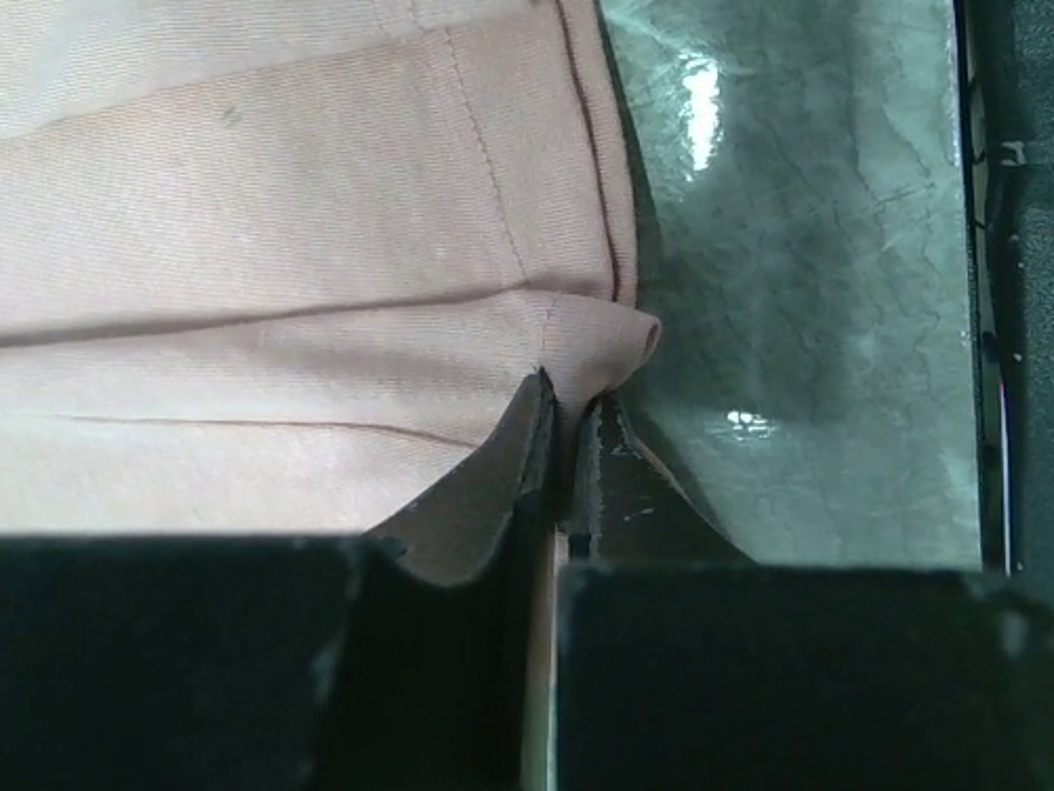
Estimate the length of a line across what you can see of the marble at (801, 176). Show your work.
Actual size ≈ 5.1 cm
Edges: (640, 188), (961, 165)
Size in pixels = √((961 − 640)² + (188 − 165)²) = 322 px
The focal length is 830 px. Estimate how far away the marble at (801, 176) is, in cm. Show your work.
Depth = focal length × actual size / size in pixels = 830 × 5.1 / 322 = 13.1 cm
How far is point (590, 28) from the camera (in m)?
0.132
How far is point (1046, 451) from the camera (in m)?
0.135
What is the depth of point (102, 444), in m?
0.210
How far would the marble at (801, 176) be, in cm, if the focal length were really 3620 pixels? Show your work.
Depth = focal length × actual size / size in pixels = 3620 × 5.1 / 322 = 57.3 cm
